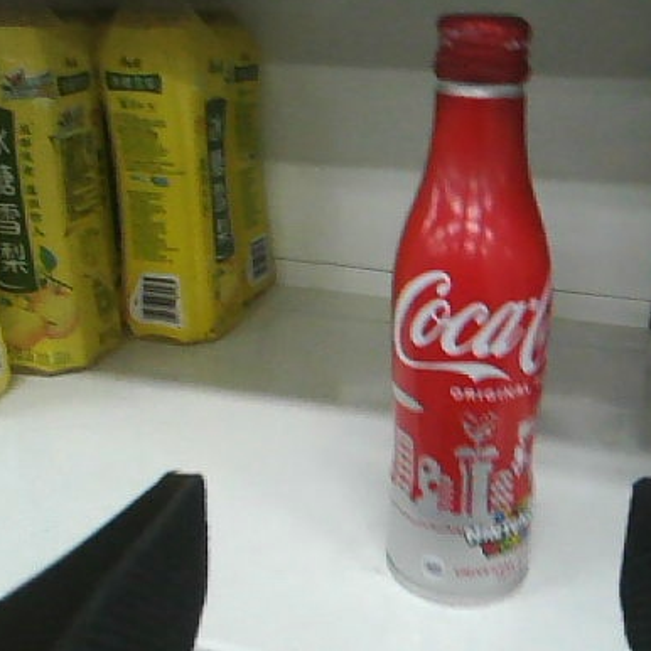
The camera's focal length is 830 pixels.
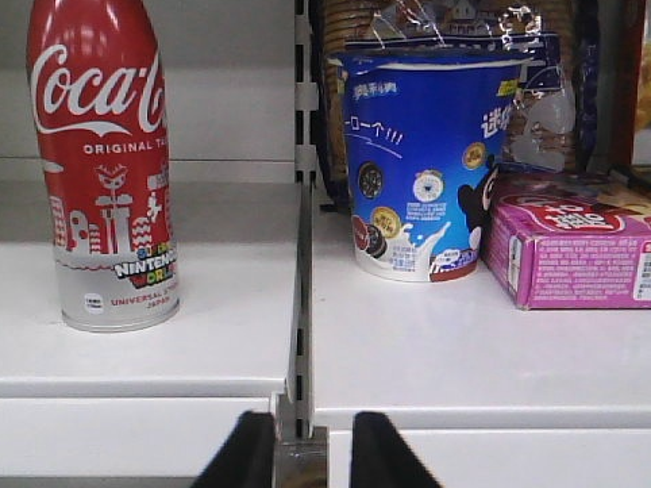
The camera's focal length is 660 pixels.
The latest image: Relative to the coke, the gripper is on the right.
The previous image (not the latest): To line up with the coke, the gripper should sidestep right.
